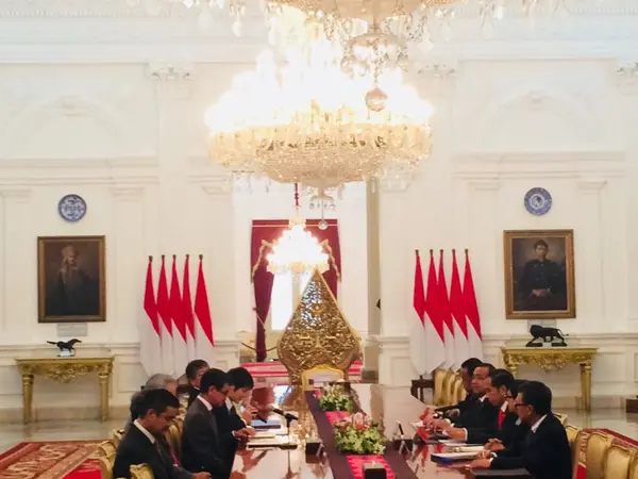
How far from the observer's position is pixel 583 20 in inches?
583

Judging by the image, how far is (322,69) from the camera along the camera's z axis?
28.3 feet

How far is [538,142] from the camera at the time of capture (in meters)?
15.0

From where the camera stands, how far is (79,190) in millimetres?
14817

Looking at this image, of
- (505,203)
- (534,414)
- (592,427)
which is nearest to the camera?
(534,414)

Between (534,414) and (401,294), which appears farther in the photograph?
(401,294)

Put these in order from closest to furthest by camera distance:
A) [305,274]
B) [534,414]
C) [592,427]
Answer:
[534,414] → [592,427] → [305,274]

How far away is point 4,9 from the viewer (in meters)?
14.6

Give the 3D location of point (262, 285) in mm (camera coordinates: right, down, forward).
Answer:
(-1268, 1032, 23733)

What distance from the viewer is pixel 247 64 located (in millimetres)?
14764

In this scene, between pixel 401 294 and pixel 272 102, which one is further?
pixel 401 294

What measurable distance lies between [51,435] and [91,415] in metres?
1.44

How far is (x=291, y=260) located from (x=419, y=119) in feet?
42.1

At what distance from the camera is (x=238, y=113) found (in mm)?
8889

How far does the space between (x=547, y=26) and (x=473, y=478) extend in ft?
34.8

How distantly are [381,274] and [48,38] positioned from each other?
560 cm

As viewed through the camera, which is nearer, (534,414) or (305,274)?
(534,414)

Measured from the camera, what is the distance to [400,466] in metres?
5.67

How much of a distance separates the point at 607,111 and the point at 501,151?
1613mm

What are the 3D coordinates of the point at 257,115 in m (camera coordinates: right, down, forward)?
(-0.50, -1.01, 8.71)

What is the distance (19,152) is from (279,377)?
656 cm

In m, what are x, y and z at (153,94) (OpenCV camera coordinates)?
(-2.29, -2.01, 14.78)

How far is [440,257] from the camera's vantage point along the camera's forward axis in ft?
47.7
